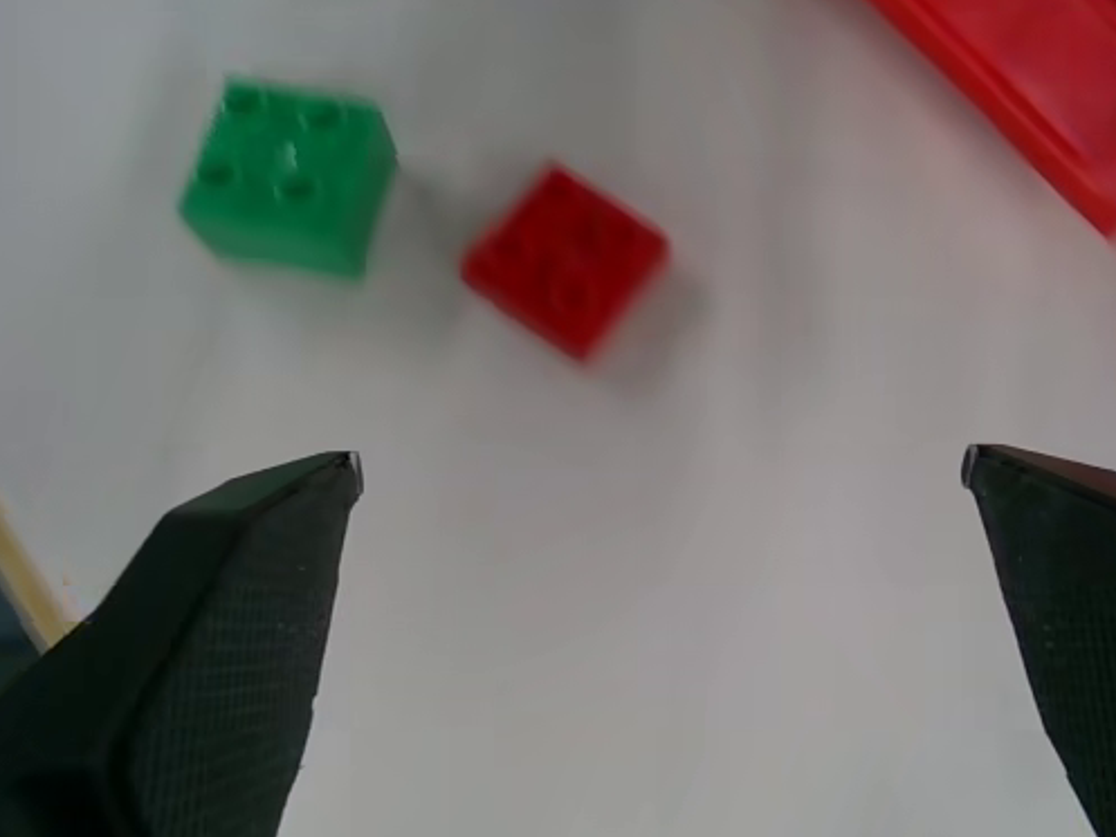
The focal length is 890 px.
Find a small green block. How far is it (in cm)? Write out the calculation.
Location: (295, 169)
Edge pixels: (198, 161), (385, 194)
Apparent span = √((385 − 198)² + (194 − 161)²) = 190 px
Physical span ≈ 3.6 cm
Distance from the camera = focal length × physical span ÷ apparent span = 890 × 3.6 ÷ 190 = 16.9 cm
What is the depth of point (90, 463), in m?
0.175
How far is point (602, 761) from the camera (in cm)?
16.0
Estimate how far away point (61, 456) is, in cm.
17.6
